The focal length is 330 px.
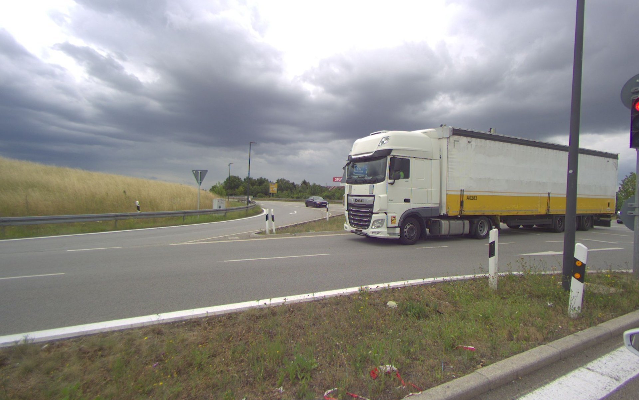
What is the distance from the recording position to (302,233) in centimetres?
1319

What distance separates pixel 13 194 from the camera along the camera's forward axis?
1848 cm

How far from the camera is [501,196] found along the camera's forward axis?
13551mm

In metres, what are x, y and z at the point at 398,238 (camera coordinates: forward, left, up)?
(12.17, -2.83, -1.29)

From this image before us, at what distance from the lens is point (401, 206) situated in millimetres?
11122

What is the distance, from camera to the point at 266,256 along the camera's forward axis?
330 inches

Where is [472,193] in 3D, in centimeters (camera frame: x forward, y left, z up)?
(1271, -582, 34)

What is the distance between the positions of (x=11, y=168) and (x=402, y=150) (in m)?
32.7

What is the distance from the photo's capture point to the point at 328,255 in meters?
8.48

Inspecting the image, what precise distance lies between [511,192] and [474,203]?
2.46 m

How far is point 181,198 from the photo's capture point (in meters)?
27.3

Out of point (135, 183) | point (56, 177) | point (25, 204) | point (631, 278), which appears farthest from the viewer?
point (135, 183)

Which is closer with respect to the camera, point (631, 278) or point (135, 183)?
point (631, 278)

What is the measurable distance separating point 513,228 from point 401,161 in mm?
7238

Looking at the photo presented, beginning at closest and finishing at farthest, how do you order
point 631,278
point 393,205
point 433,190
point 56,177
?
point 631,278 < point 393,205 < point 433,190 < point 56,177

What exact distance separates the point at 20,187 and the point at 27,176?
20.7 ft

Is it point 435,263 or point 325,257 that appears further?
point 325,257

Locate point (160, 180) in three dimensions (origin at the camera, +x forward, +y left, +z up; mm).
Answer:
(36446, 17948, 2307)

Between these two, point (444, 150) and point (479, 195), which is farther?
point (479, 195)

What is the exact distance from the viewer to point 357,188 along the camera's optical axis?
41.6 feet

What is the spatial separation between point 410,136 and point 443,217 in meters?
3.32

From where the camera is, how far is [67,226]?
1469 centimetres

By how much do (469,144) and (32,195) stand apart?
22.5 metres
